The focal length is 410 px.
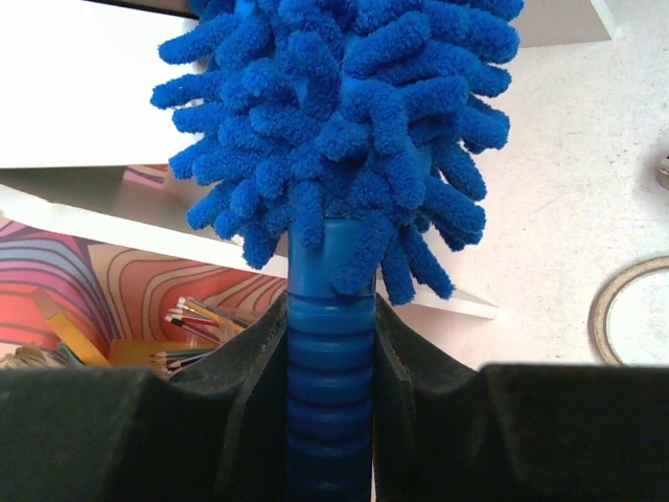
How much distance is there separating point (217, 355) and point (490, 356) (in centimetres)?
30.8

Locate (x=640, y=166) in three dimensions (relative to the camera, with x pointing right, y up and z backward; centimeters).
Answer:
(22.1, 6.1, -29.4)

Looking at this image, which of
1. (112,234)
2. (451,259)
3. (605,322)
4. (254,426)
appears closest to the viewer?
(254,426)

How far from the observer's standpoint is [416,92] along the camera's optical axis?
0.292ft

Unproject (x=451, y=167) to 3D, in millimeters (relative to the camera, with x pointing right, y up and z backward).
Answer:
(30, 21, -105)

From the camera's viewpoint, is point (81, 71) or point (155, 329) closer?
point (81, 71)

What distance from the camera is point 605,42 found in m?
0.330

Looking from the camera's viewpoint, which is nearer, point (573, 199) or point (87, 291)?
point (573, 199)

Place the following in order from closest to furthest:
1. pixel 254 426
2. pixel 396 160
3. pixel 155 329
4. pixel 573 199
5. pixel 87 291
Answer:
pixel 254 426
pixel 396 160
pixel 573 199
pixel 87 291
pixel 155 329

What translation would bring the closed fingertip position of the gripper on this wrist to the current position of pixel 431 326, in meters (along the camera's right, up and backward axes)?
(0.095, -0.056, -0.246)

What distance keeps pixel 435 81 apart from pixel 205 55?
5.9 centimetres

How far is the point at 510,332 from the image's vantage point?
1.106 ft

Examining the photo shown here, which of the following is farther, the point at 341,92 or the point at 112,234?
the point at 112,234

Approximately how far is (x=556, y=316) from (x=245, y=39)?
308 millimetres

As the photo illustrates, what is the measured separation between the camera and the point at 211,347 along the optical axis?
0.443m

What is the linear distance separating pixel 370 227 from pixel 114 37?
3.44 inches

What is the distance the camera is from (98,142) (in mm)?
118

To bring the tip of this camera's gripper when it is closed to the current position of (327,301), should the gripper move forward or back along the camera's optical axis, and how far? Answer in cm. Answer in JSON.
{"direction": "back", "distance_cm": 4.8}

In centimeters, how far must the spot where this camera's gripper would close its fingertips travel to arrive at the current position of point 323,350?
5.0

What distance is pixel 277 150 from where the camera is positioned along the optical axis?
0.311 feet

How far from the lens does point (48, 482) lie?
2.9cm

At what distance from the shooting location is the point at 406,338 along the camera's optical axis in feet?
0.325

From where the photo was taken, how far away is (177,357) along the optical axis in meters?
0.424

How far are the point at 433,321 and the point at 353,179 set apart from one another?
0.325 m

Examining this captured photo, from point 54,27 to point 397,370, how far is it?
0.385ft

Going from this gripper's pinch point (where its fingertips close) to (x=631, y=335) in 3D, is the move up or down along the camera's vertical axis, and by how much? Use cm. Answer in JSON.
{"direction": "down", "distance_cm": 3.9}

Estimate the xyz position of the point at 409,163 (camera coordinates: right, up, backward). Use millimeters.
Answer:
(16, 19, -90)
